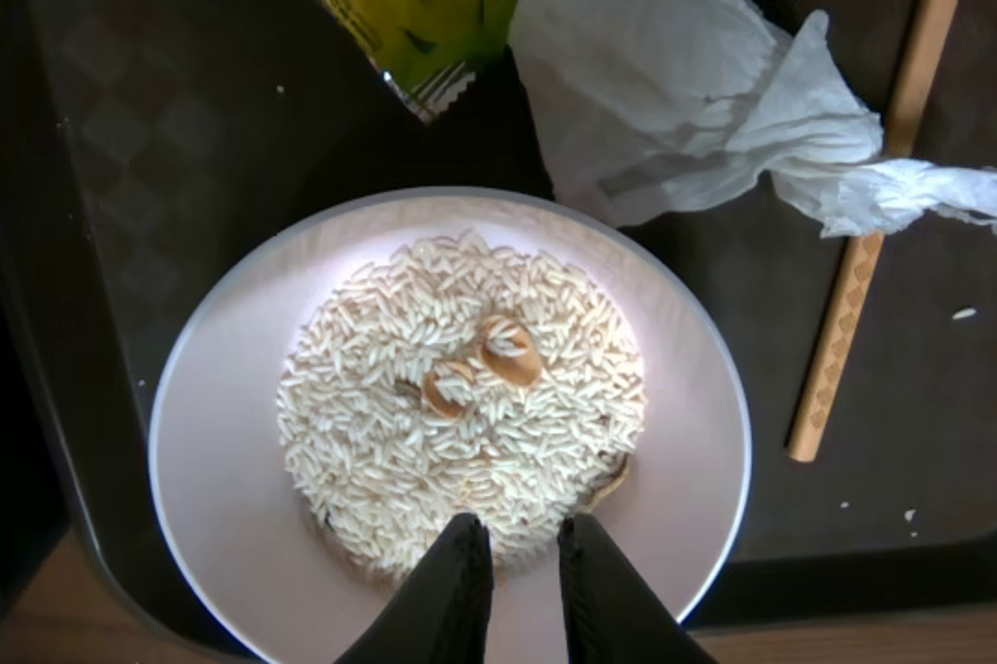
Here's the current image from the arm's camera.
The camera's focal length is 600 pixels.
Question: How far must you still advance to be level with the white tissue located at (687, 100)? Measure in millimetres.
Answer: 63 millimetres from the fingertips.

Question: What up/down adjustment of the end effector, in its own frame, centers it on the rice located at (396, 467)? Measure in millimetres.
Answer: Shift 23 millimetres down.

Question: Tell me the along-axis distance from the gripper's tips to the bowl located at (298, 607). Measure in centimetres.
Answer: The bowl located at (298, 607) is 2.8 centimetres ahead.

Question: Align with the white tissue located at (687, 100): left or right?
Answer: Hmm, right.

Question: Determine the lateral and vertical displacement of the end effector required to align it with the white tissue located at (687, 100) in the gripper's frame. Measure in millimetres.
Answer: It's 36 millimetres right and 61 millimetres up.

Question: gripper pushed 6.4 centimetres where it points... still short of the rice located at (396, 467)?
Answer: No

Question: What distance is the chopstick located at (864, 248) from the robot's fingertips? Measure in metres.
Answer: I estimate 0.120 metres.

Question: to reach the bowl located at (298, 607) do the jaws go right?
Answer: No

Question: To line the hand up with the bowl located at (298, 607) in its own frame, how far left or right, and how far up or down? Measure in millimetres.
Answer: It's 51 millimetres left and 49 millimetres down.

